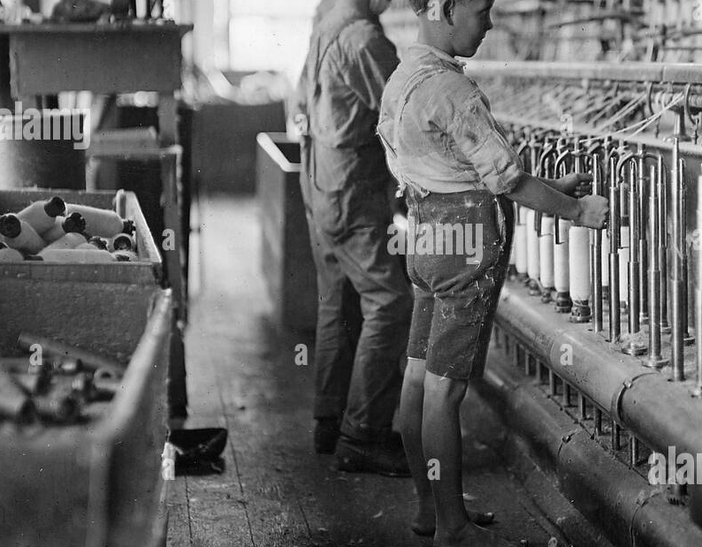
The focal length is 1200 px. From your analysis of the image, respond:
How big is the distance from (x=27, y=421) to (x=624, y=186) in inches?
62.8

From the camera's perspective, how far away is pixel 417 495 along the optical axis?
313 cm

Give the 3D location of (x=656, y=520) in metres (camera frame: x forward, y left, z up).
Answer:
(2.53, -0.66, -0.53)

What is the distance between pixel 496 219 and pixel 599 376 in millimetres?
489

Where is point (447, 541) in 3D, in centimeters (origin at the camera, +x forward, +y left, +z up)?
(291, -24, -65)

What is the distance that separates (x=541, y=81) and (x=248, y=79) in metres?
6.91

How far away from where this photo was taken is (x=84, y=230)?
3.17m

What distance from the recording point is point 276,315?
566cm

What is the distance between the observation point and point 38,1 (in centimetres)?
585

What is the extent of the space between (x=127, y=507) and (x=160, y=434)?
20.5 inches

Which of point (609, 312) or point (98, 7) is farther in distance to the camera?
point (98, 7)

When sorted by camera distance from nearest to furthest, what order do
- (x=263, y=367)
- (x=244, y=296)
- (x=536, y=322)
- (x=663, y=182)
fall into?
(x=663, y=182)
(x=536, y=322)
(x=263, y=367)
(x=244, y=296)

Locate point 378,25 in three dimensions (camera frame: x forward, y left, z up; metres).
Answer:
(3.59, -0.08, 0.74)

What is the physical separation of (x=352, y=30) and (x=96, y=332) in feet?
4.51

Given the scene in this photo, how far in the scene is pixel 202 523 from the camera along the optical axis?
3.22 metres

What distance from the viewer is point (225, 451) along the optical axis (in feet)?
12.6

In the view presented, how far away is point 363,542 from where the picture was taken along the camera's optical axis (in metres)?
3.05

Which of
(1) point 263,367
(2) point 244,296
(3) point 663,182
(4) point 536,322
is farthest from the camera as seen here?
(2) point 244,296

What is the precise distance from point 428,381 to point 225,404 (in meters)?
1.67

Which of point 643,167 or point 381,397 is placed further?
point 381,397

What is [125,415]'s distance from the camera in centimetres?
185

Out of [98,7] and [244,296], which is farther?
[244,296]

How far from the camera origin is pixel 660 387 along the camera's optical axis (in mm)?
2611
